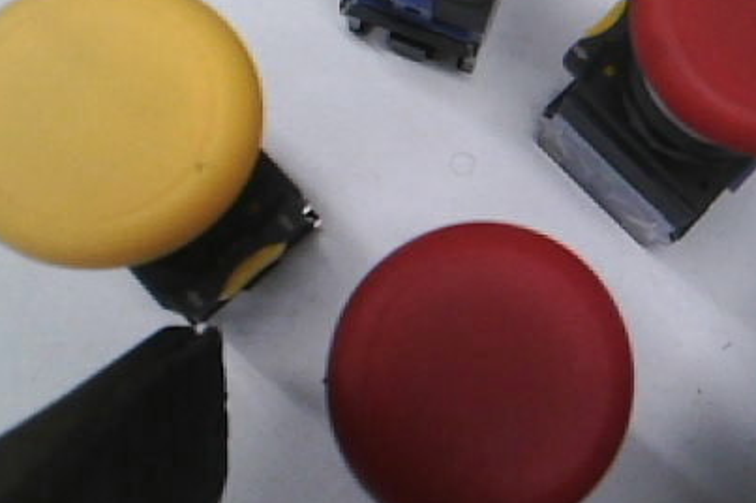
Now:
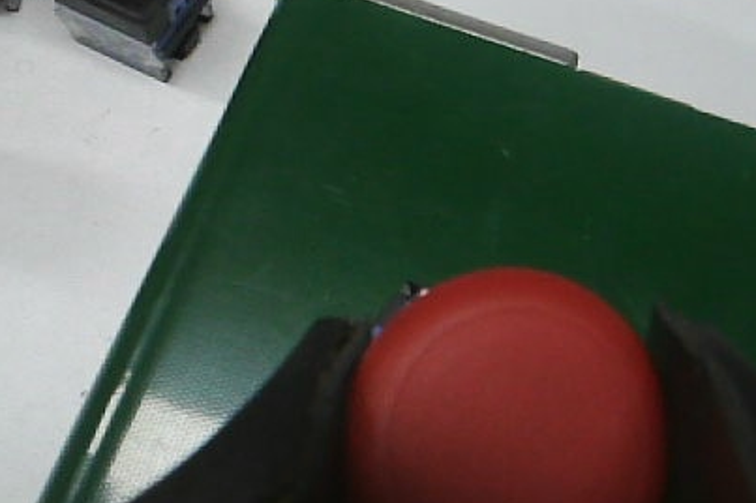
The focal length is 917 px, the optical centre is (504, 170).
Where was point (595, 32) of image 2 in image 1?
out of view
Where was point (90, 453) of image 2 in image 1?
out of view
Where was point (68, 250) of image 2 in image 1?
hidden
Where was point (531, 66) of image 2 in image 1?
out of view
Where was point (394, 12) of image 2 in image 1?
out of view
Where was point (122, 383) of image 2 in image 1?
out of view
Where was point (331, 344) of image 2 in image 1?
on the gripper
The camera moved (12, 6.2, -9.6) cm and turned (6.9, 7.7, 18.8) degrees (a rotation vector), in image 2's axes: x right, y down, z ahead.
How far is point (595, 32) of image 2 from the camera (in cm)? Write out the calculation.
Same point in image 1: out of view, so can't triangulate
Estimated depth ≈ 32.6 cm
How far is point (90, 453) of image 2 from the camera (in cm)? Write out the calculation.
Same point in image 1: out of view, so can't triangulate
Estimated depth ≈ 18.9 cm
